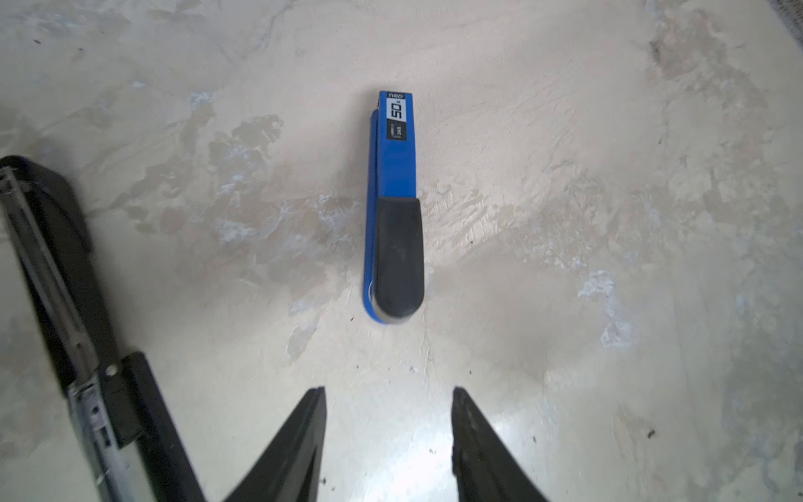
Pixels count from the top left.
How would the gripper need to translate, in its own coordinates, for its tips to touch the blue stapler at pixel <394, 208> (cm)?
right: 0.7 / up: 3.2 / forward: 9.1
